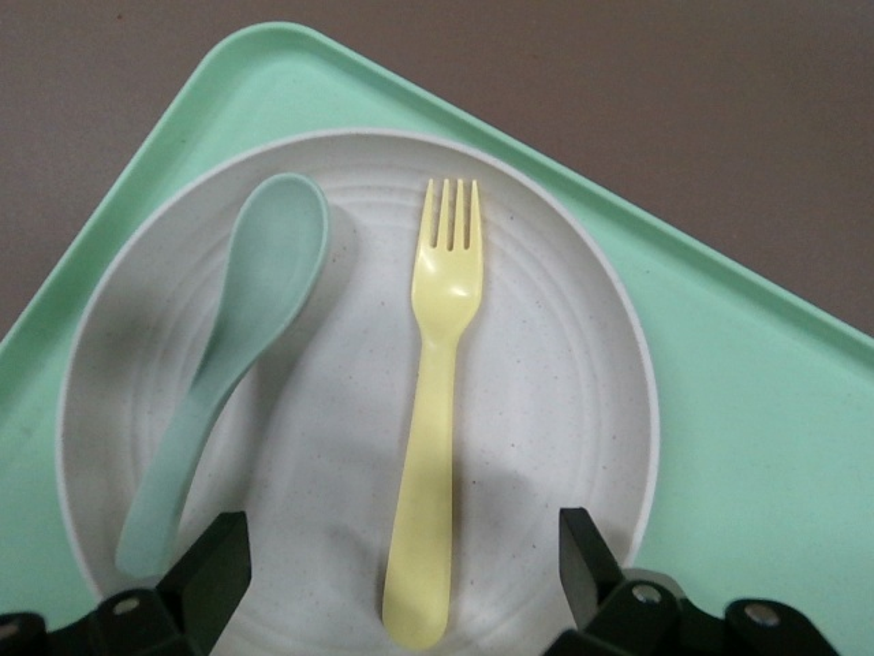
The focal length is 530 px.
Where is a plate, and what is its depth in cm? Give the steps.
Pixel: (556, 409)
Edge pixels: (63, 392), (654, 392)
Apparent span = 654 - 63 = 591 px
Actual span ~ 19.1 cm
Depth = focal length * actual span / apparent span = 530 * 19.1 / 591 = 17.1 cm
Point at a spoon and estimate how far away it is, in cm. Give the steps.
Pixel: (280, 231)
Edge pixels: (156, 575), (304, 176)
Apparent span = sqrt((304 - 156)**2 + (575 - 176)**2) = 426 px
Actual span ~ 13.8 cm
Depth = focal length * actual span / apparent span = 530 * 13.8 / 426 = 17.2 cm
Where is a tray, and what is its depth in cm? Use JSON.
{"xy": [766, 381], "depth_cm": 18.4}
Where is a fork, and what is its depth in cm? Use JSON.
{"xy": [447, 272], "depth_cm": 18.6}
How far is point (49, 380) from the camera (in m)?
0.204
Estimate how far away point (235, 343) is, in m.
0.176
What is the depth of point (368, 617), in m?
0.178
